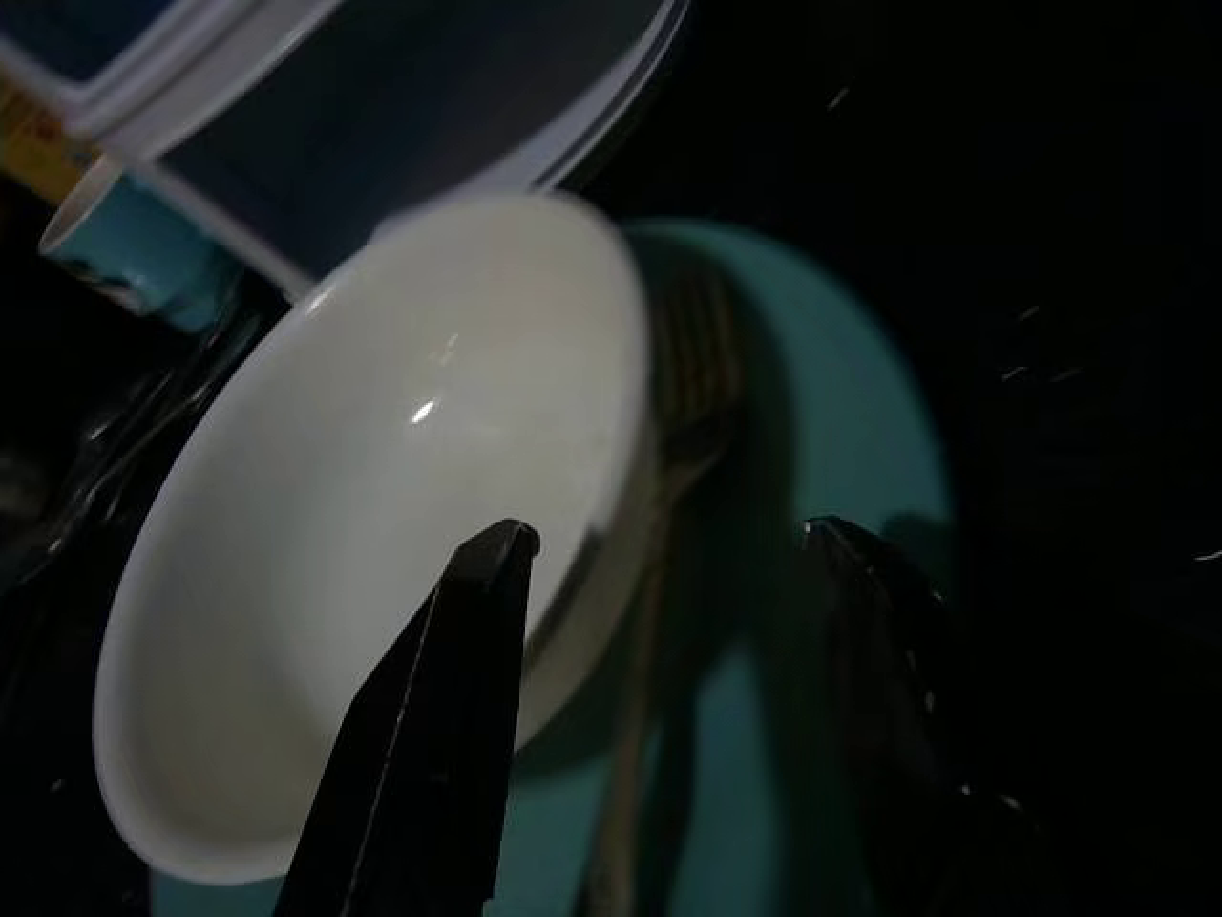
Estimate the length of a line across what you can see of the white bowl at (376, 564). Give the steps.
Real span ≈ 13.7 cm
Edges: (137, 853), (631, 260)
Span in pixels = √((631 − 137)² + (853 − 260)²) = 772 px
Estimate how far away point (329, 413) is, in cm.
21.6
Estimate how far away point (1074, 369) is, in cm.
14.3
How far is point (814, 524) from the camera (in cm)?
10.8
